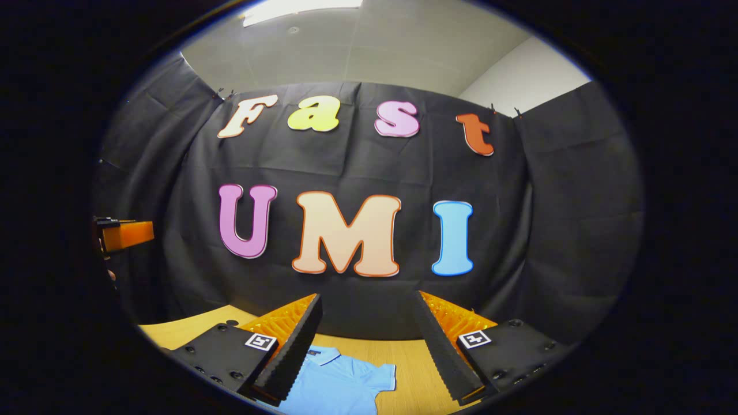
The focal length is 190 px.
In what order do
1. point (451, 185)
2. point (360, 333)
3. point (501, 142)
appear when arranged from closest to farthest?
1. point (360, 333)
2. point (451, 185)
3. point (501, 142)

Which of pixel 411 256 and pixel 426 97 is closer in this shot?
pixel 411 256

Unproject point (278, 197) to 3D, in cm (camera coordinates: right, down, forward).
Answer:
(-32.4, -5.9, 60.1)

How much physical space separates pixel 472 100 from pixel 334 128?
2793 mm

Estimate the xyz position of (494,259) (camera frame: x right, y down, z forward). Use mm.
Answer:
(509, 219, 598)

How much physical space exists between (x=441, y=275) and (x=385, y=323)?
28.1 cm

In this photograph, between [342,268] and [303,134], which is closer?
[342,268]

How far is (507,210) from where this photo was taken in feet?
2.191

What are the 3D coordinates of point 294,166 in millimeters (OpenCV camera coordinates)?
(-289, -197, 647)

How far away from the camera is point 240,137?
0.651 meters

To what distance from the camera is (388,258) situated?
59.1 centimetres

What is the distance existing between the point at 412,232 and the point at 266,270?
1.809ft

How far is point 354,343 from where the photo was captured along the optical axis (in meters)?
0.525

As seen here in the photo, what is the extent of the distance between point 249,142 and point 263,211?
41.1 cm

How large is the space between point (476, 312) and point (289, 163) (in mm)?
1022

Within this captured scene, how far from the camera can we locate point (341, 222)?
1.998 feet

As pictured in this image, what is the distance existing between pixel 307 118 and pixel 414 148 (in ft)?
1.749

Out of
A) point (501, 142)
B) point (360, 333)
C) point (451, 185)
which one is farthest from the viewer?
point (501, 142)

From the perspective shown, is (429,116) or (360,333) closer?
(360,333)

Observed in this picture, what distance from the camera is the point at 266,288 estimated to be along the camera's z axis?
0.555 metres

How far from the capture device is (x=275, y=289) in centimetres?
55.5

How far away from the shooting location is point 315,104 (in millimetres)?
800

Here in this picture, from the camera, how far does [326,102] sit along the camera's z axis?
2.599ft
